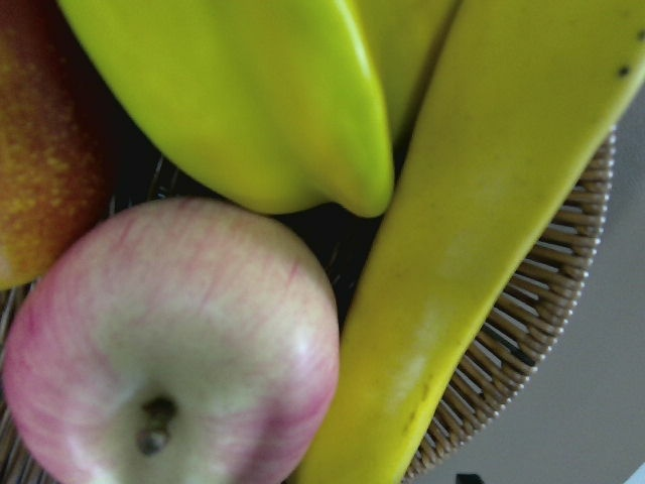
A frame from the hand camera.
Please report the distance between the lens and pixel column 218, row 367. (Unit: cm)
The depth is 9.4 centimeters.
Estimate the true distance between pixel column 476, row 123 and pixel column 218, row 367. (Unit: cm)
Close to 6.8 centimeters.
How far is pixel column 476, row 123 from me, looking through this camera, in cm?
Pixel column 476, row 123 sits about 8.4 centimeters away.
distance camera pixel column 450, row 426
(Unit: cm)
Estimated at 15.4 centimeters.
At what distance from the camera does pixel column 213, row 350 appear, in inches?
I'd estimate 3.6 inches.
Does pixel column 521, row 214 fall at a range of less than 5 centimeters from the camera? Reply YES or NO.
NO
